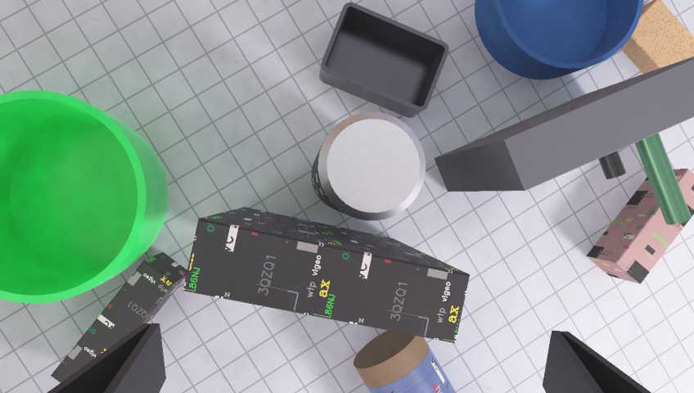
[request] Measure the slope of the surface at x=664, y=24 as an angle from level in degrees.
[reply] ~0°
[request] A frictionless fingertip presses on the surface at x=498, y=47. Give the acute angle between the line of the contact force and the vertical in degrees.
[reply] ~87°
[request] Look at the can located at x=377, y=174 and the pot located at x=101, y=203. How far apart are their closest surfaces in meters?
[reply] ~0.10 meters
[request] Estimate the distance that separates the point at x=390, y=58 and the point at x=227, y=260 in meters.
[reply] ~0.23 meters
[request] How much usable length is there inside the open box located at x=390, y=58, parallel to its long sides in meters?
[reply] ~0.07 meters
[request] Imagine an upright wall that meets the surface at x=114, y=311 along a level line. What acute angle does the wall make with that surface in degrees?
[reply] ~90°
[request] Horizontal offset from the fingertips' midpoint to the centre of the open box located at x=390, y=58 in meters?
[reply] ~0.13 meters
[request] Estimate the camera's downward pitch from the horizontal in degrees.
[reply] ~84°
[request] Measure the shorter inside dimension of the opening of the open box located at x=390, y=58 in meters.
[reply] ~0.05 meters
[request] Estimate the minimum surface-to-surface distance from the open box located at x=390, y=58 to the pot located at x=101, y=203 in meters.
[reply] ~0.13 meters
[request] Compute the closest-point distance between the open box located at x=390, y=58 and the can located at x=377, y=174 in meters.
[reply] ~0.03 meters
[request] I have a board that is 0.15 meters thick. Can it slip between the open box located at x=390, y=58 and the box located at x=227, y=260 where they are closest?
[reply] no
